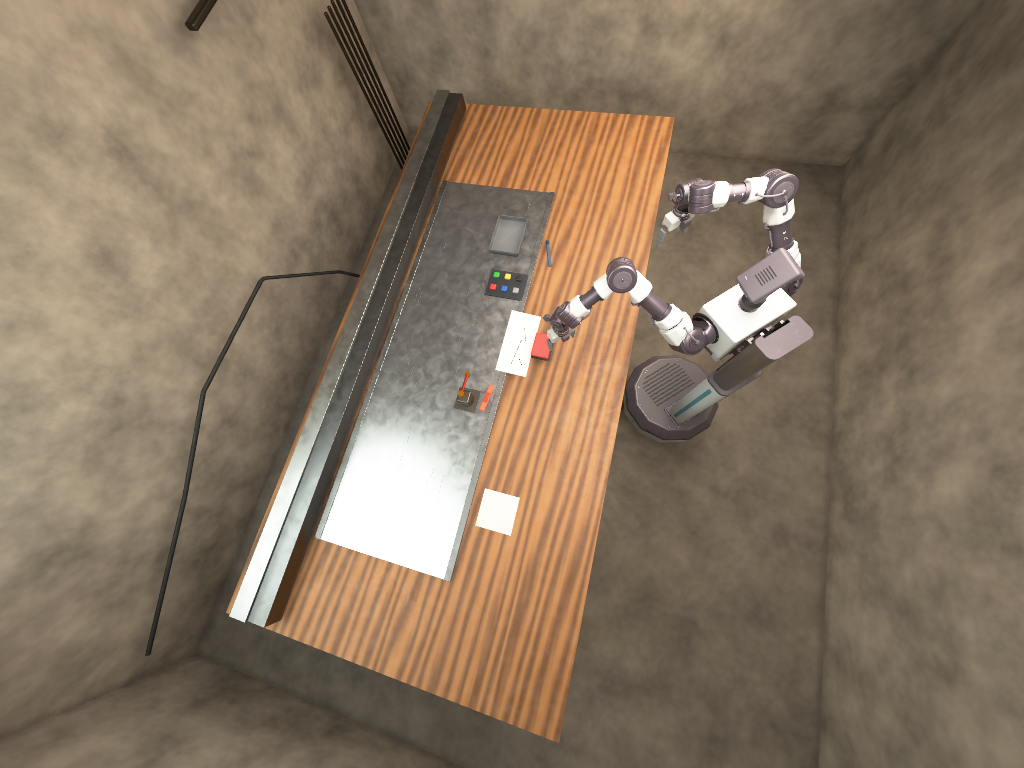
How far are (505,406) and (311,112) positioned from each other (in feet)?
7.761

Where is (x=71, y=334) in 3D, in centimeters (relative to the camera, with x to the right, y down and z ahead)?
(-181.4, -20.4, 154.3)

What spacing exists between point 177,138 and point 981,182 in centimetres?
369.1

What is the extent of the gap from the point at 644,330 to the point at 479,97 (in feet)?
7.565

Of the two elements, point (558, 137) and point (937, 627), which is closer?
point (937, 627)

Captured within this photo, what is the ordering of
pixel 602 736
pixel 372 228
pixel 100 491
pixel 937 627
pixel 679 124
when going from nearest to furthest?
pixel 937 627, pixel 100 491, pixel 602 736, pixel 679 124, pixel 372 228

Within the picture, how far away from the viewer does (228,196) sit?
2039 mm

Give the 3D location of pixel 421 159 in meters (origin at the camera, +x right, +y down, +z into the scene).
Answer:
(-0.508, -1.260, 2.104)

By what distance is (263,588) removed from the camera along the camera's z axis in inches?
61.75

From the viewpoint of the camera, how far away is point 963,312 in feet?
5.385

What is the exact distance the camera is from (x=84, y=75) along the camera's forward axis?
1.429 metres

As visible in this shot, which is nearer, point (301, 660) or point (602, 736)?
point (602, 736)

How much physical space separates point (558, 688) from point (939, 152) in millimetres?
3173

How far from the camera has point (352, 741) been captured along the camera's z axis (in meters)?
2.061

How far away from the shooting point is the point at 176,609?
2.239 m

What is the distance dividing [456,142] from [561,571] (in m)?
2.398

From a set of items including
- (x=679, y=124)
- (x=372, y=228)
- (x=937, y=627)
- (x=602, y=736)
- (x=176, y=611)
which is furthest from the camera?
(x=372, y=228)

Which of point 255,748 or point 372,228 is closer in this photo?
point 255,748

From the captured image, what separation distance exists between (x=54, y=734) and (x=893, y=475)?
4.047 m

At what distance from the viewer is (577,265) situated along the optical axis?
1.918 metres

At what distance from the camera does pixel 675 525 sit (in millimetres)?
2288

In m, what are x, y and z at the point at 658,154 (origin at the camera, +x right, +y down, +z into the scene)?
(0.799, -1.252, 2.045)

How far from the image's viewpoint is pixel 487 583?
1554 mm
